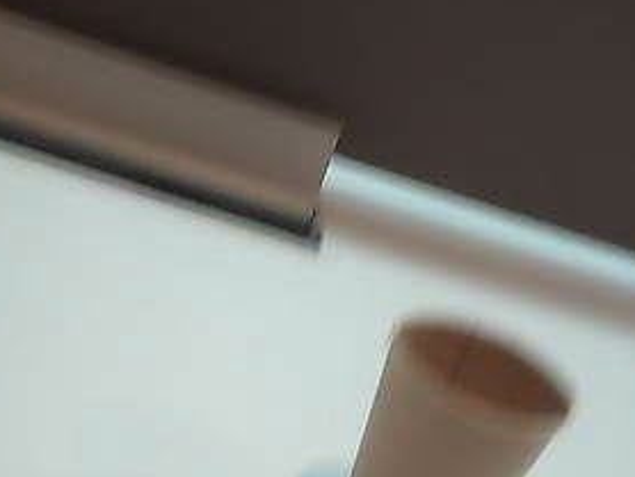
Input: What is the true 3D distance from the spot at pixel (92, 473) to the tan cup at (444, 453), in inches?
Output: 5.5
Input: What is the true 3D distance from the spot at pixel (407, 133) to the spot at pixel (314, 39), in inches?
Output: 3.9
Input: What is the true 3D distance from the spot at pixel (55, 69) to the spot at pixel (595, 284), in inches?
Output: 17.3
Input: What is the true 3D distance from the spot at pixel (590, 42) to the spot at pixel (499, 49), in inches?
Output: 2.5
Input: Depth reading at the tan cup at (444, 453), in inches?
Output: 14.6
